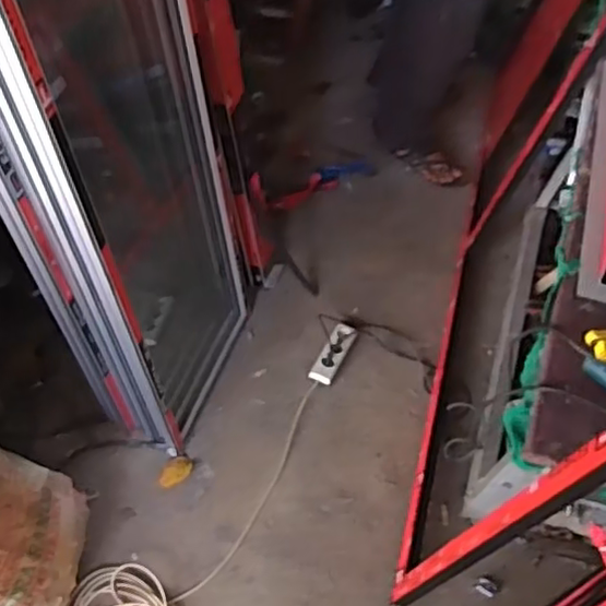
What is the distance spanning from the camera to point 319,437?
1.73 metres

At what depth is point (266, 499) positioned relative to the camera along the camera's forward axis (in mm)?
1595

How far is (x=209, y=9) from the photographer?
1.49 m

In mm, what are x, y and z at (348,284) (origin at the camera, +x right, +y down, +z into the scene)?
(106, -35, 2066)

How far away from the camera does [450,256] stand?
215.6 cm

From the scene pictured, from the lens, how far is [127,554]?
1443 millimetres

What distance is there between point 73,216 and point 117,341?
359 mm

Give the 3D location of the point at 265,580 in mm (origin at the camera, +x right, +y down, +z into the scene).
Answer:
(-88, 639, 1473)

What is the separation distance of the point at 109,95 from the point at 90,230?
1118mm

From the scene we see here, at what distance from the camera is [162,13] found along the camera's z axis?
1.39 meters

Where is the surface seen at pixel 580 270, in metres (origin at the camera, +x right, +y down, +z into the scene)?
(0.441, -0.035, 1.291)

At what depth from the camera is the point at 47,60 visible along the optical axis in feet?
6.40

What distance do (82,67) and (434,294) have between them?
120.8 cm

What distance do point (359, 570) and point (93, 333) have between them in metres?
0.81

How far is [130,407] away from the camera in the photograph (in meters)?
1.56

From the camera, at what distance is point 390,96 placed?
225.5 centimetres

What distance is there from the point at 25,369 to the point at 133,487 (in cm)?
45.8
